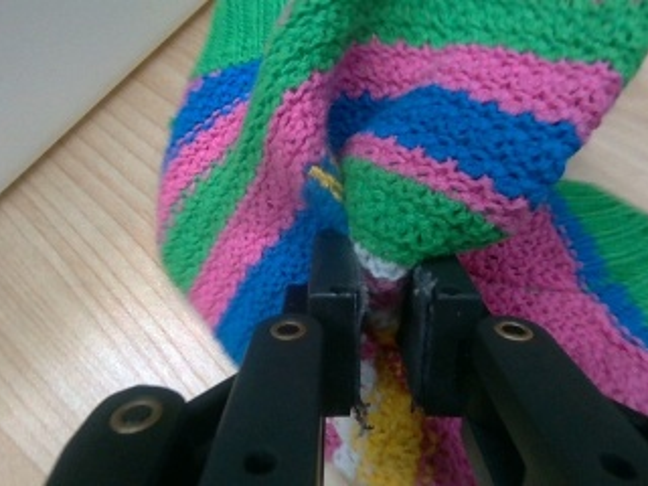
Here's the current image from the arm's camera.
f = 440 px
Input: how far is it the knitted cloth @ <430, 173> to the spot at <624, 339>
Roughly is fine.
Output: About 6 cm, straight-line.
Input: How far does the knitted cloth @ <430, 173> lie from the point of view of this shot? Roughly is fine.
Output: Roughly 8 cm.
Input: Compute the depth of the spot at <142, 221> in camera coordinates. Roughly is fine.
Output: Roughly 15 cm.
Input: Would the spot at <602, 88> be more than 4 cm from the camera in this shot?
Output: Yes.
